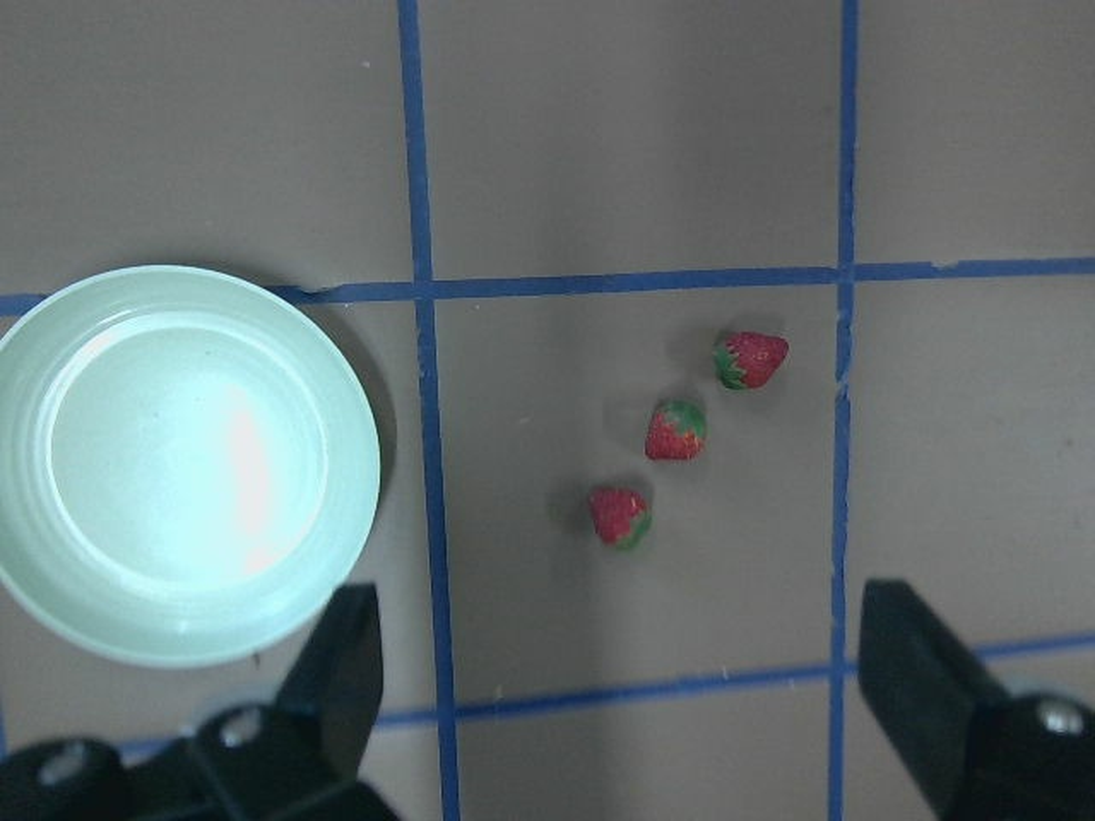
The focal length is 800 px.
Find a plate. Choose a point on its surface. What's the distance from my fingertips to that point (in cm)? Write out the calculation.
Where the fingertips would meet: at (618, 601), depth ≈ 15.9 cm
Plate: at (192, 448), depth ≈ 41.1 cm
Ahead = object depth - fingertip depth = 41.1 - 15.9 = 25.2 cm
Right of the fingertips ≈ -20.1 cm
Down from the fingertips ≈ -1.7 cm
Straight-line distance = sqrt(ahead^2 + right^2 + down^2) = sqrt(25.2^2 + (-20.1)^2 + (-1.7)^2) = 32.3 cm
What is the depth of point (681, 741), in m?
0.49
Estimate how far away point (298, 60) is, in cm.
39.9
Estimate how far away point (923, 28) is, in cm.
44.4
